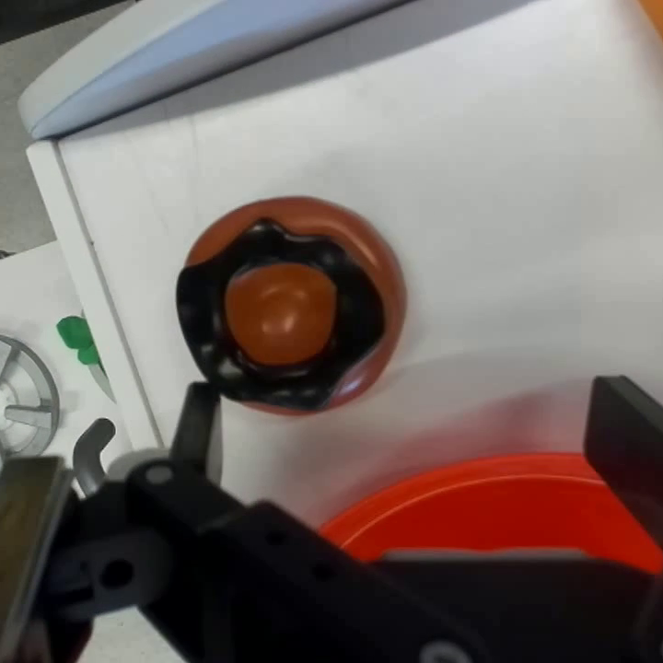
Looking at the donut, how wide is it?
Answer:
6.0 centimeters
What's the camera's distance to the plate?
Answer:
19.3 centimeters
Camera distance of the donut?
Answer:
16.7 centimeters
